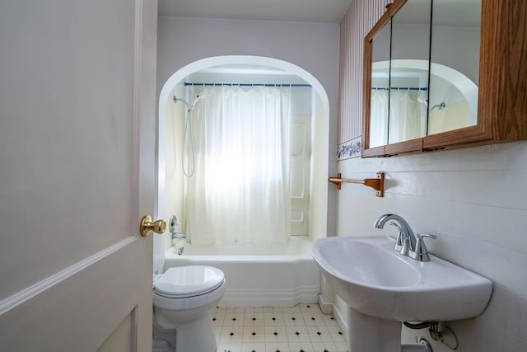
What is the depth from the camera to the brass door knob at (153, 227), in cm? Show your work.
Edge pixels: (139, 226), (166, 226)
Actual span across the view ≈ 7.7 cm
Span in pixels = 166 − 139 = 27 px
Focal length ≈ 230 px
Distance = focal length × actual span / span in pixels = 230 × 7.7 / 27 = 65.6 cm
